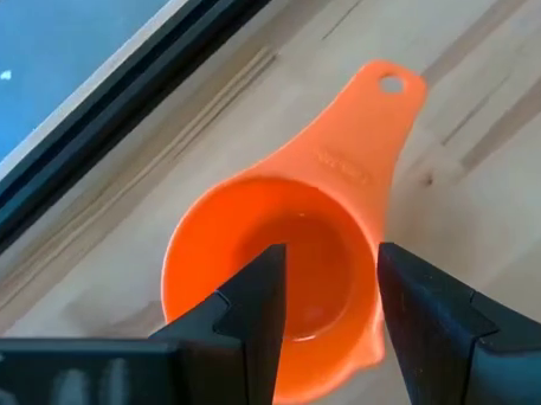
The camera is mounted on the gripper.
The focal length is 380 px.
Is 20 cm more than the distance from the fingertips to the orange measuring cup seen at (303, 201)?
yes
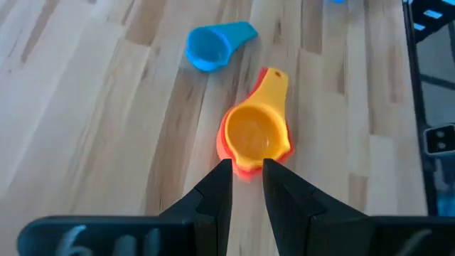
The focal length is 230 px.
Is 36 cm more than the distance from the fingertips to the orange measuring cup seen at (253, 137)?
yes
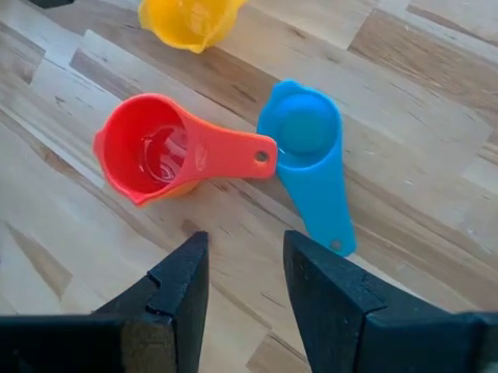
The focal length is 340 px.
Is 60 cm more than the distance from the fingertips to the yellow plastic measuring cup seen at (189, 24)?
yes
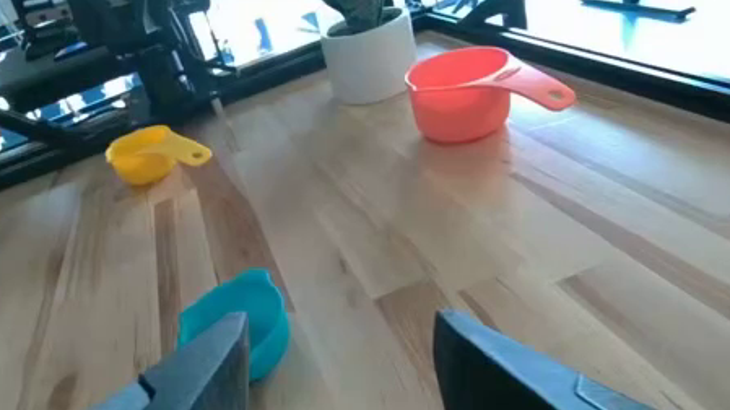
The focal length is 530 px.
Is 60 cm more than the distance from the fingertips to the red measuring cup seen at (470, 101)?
yes
